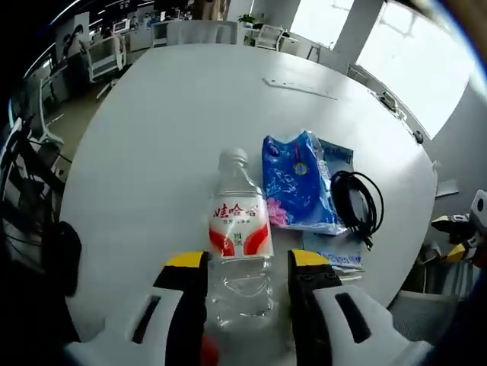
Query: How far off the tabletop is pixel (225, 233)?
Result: ~54 millimetres
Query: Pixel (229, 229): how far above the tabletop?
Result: ~54 millimetres
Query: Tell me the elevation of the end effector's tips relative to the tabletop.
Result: ~37 millimetres
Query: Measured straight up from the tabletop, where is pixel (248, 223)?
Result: ~56 millimetres
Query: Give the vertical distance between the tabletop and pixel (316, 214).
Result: ~38 millimetres
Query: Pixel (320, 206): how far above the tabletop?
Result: ~40 millimetres
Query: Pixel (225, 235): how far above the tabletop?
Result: ~53 millimetres
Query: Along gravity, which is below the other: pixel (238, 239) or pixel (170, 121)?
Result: pixel (170, 121)
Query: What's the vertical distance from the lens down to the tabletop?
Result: ~167 millimetres
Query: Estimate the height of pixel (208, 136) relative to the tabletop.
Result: ~0 millimetres
